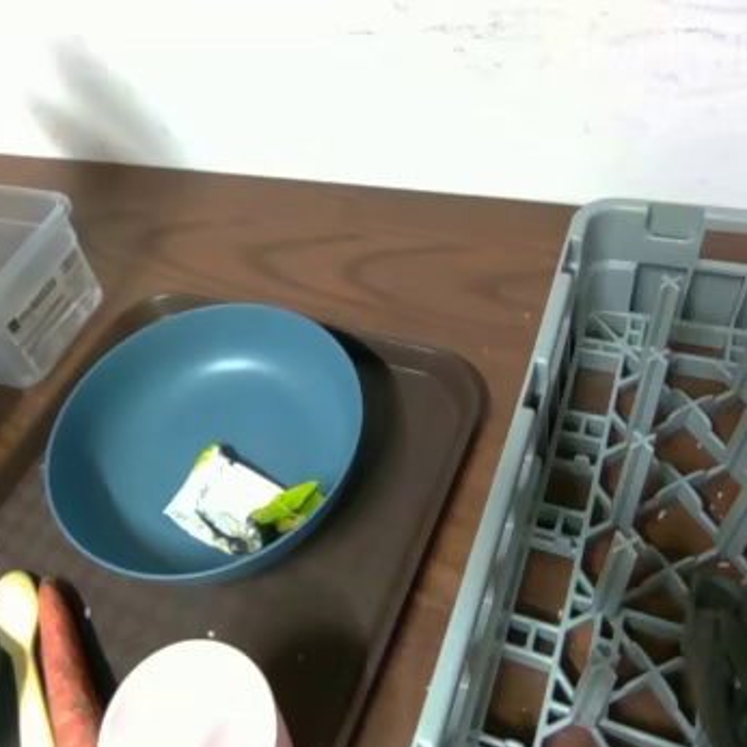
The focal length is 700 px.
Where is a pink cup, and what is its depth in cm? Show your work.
Position in the image: (191, 724)
Endpoints: (109, 708), (277, 708)
Size in pixels = 277 − 109 = 168 px
Real size ≈ 7.4 cm
Depth = focal length × real size ÷ size in pixels = 700 × 7.4 ÷ 168 = 30.8 cm
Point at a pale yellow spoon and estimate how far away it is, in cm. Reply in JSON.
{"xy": [14, 592], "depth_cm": 42.9}
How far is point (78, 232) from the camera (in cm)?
67.5
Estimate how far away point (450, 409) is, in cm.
46.3
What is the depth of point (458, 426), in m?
0.453
